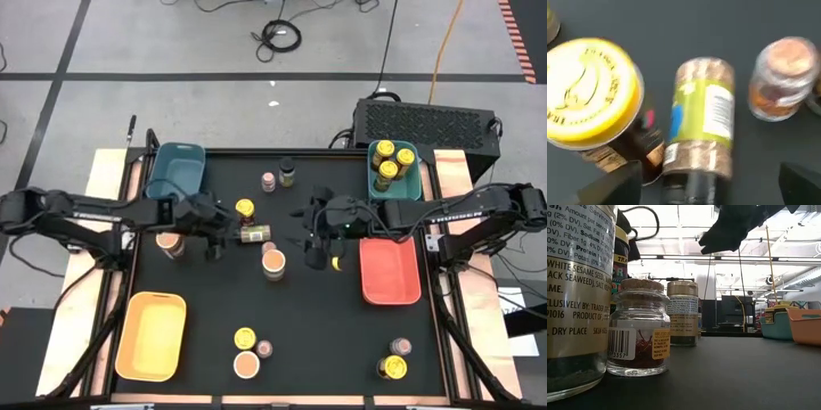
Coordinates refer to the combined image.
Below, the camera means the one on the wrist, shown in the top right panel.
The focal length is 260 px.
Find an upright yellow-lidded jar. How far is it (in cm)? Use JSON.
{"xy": [583, 90], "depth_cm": 11.1}
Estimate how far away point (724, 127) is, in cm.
17.5
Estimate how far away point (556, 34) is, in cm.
26.7
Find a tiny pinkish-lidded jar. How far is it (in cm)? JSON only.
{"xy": [785, 82], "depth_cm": 16.9}
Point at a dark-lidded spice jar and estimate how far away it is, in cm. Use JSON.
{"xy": [697, 140], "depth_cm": 16.7}
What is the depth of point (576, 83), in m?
0.11
